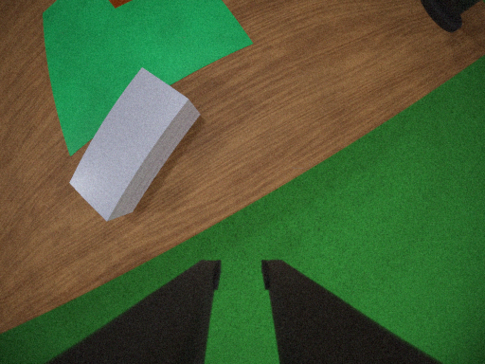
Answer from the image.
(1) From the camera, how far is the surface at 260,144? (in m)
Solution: around 0.229 m
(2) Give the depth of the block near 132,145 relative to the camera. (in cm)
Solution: around 17.7 cm
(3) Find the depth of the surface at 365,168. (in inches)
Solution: around 39.6 in
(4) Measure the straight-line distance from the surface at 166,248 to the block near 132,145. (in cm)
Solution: around 11.8 cm
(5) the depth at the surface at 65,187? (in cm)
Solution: around 23.3 cm
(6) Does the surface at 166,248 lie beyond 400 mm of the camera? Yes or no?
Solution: no
